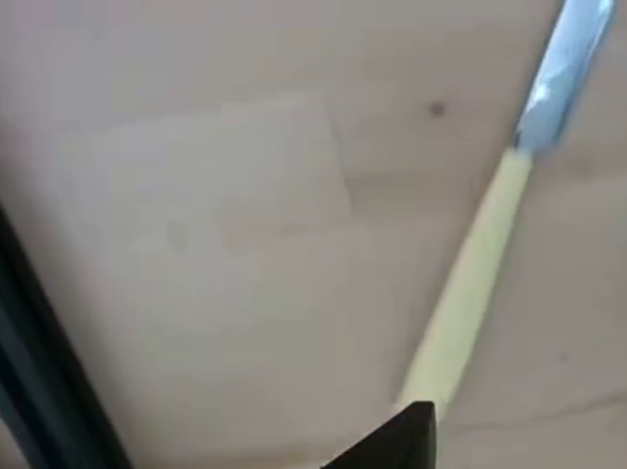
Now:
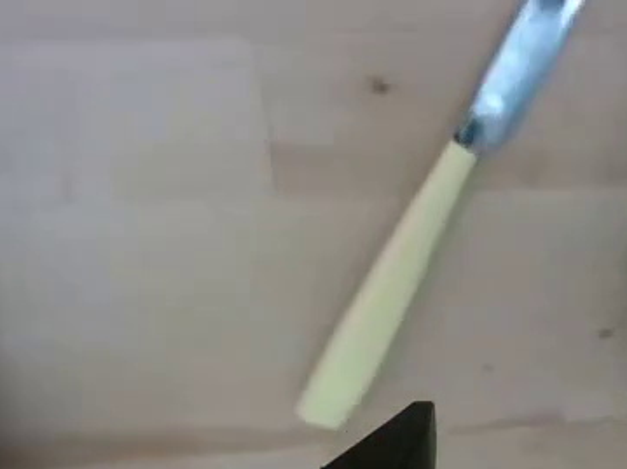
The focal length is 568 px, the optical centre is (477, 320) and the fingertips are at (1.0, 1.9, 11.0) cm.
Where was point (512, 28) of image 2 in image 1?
[554, 32]
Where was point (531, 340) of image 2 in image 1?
[605, 325]
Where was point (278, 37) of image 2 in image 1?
[342, 80]
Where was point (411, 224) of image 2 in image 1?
[480, 231]
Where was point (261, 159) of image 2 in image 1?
[339, 192]
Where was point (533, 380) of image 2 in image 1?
[611, 362]
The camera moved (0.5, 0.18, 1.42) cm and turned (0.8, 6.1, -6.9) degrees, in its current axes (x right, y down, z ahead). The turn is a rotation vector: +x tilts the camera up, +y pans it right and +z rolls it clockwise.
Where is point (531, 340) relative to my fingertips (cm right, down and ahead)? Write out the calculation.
Same point in image 1: (605, 325)
Lens distortion: small, but the shift is too small to rely on once the turn is undone
Estimated depth ≈ 21.5 cm
Right of the camera = (x − centre x) × depth / focal length = (531 − 477) × 21.5 / 568 = 2.0 cm
Down from the camera = (y − centre y) × depth / focal length = (340 − 320) × 21.5 / 568 = 0.8 cm
Offset = (right, down, depth) − fingertips = (2.0, 0.8, 21.5) − (1.0, 1.9, 11.0) = (1.0, -1.1, 10.5) cm
Between the fingers? no
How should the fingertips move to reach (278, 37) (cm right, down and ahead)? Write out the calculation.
Same point in image 1: (342, 80)
Lens distortion: small
Corrected for the turn = (342, 80) rotated by (-0.8, -6.1, 6.9) degrees = (308, 64)
Shift in x = 308 − 278 = 30 px
Pixels from centre = 308 − 477 = -169 px
Depth = (focal length × move right − pixels from centre × move ahead) / shift = (568 × 0.5 − (-169) × 1.42) / 30 = (284 − (-239.98)) / 30 = 523.98 / 30 = 17.5 cm
Right of the camera = (x − centre x) × depth / focal length = (278 − 477) × 17.5 / 568 = -6.1 cm
Down from the camera = (y − centre y) × depth / focal length = (37 − 320) × 17.5 / 568 = -8.7 cm
Offset = (right, down, depth) − fingertips = (-6.1, -8.7, 17.5) − (1.0, 1.9, 11.0) = (-7.1, -10.6, 6.5) cm
Between the fingers? no
